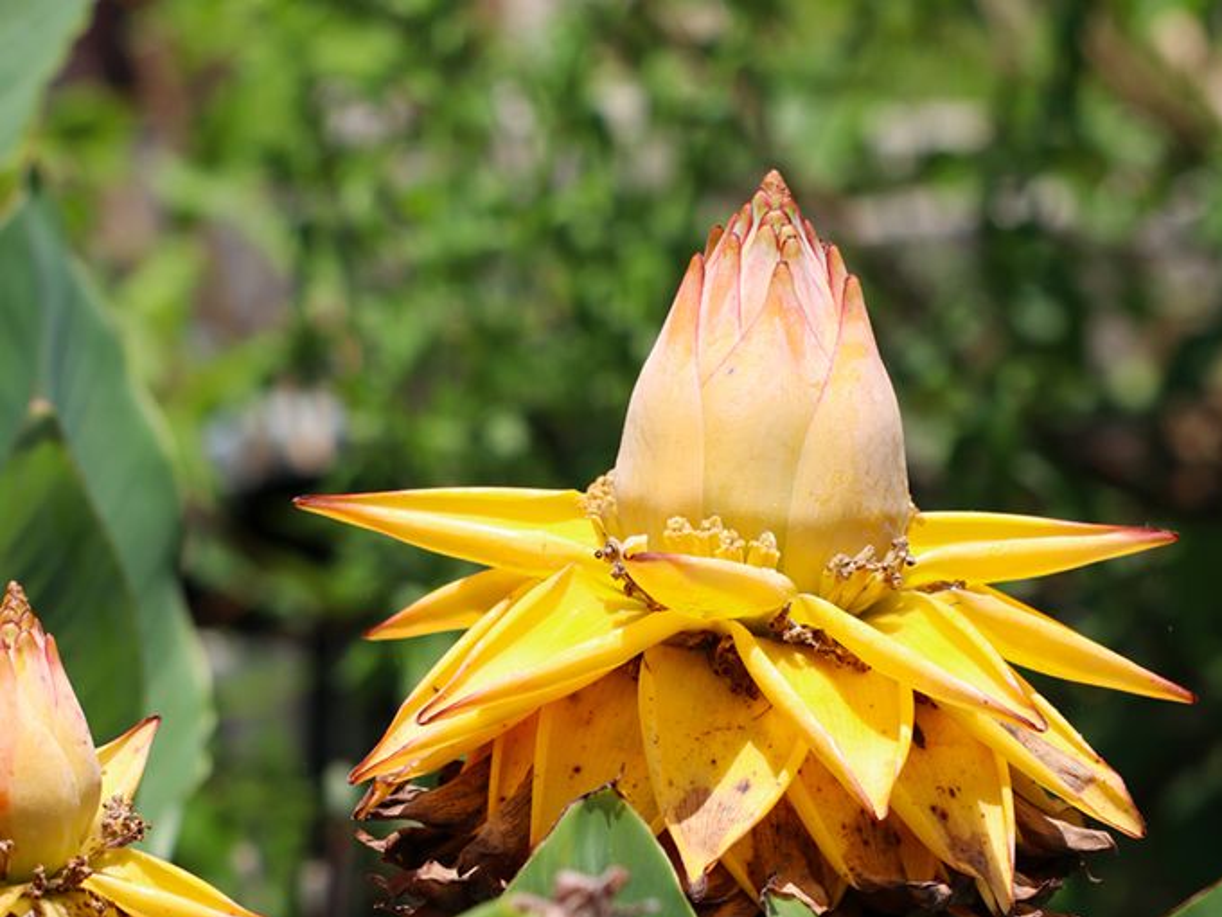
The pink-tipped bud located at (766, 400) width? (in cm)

5.2 cm.

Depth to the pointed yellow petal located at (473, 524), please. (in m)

0.640 m.

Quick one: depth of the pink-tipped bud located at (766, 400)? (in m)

0.623 m.

